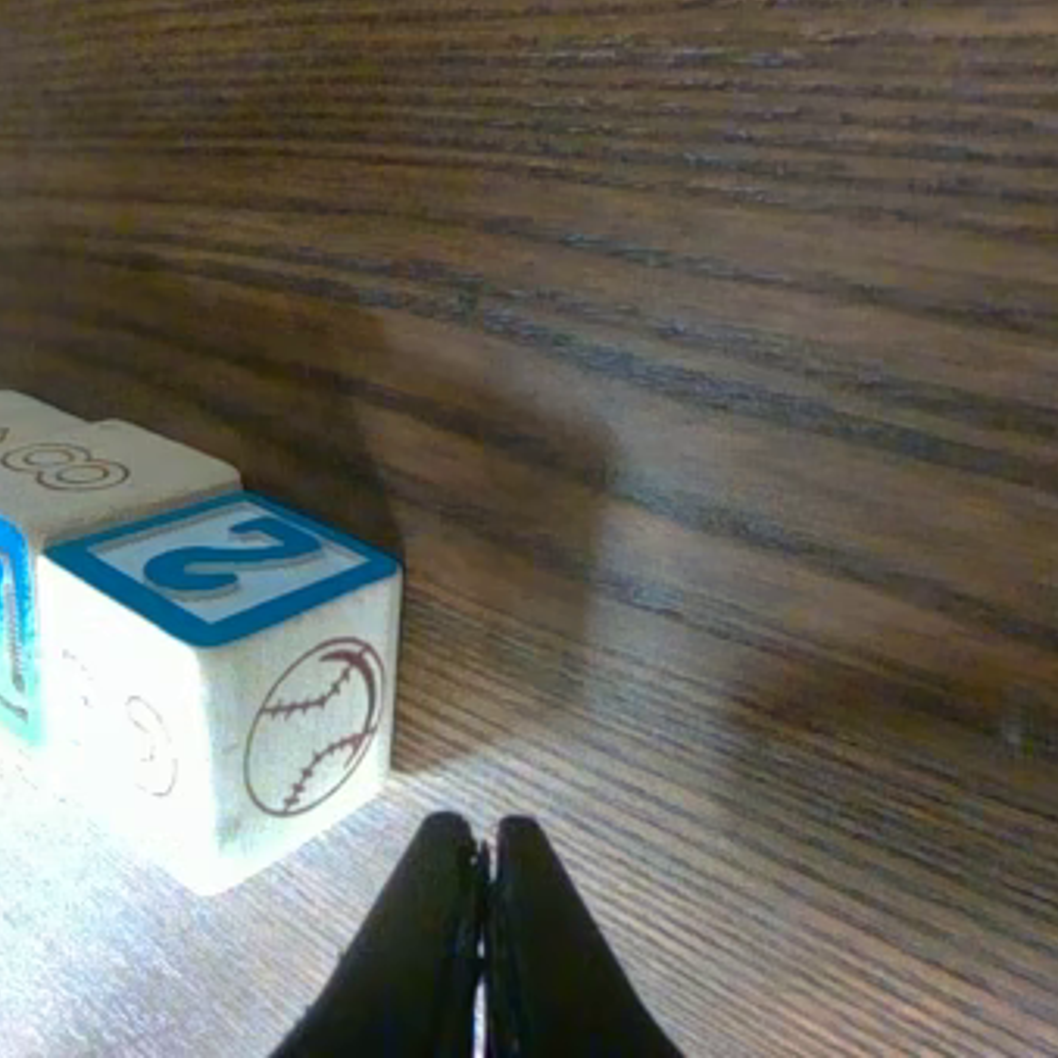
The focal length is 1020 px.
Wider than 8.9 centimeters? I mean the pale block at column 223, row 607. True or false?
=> false
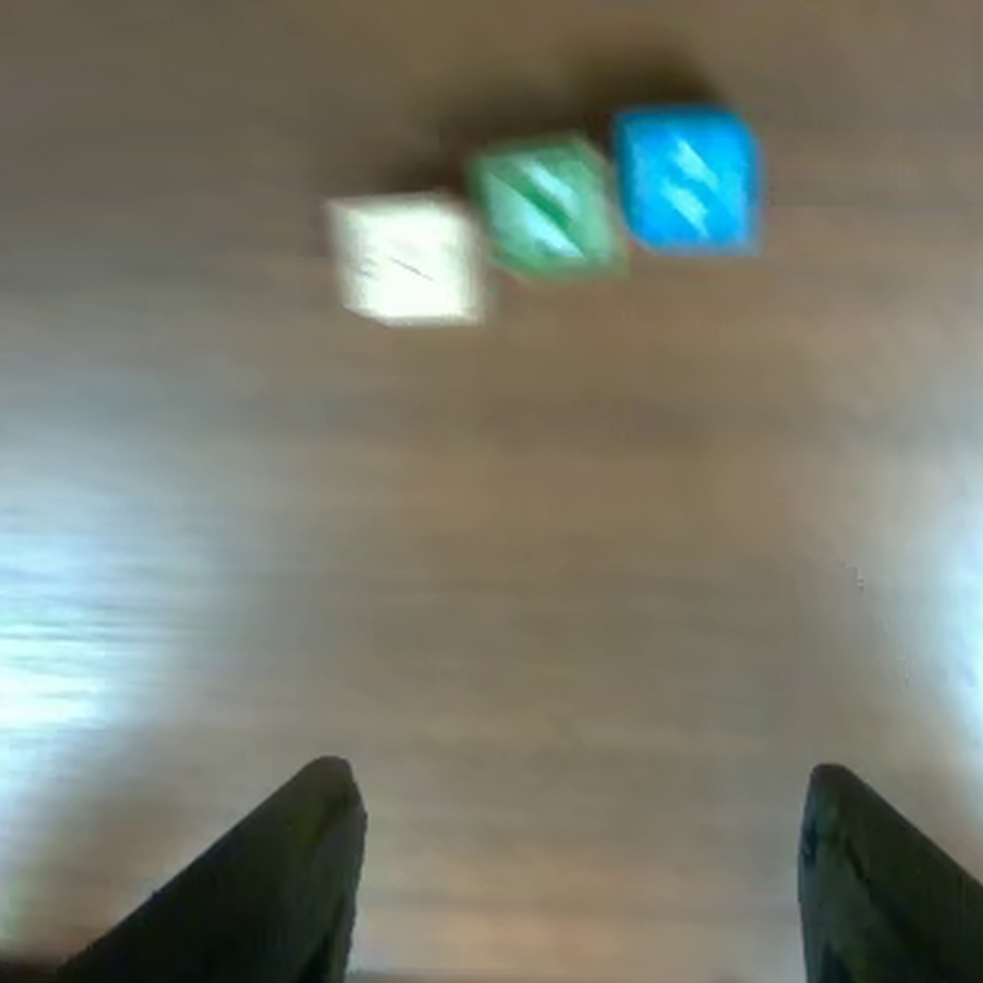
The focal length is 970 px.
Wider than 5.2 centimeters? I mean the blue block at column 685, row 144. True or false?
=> false
